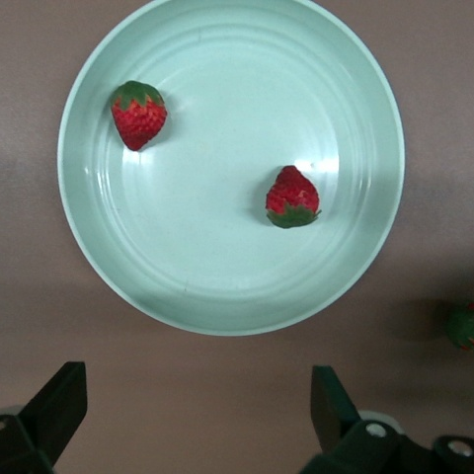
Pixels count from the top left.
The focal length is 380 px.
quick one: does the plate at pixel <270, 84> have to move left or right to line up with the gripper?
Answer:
Left
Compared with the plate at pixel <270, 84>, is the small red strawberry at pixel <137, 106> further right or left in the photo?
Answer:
Left
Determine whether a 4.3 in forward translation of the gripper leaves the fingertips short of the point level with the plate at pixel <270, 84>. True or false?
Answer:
False
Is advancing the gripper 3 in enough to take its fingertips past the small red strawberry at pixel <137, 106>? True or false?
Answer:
True
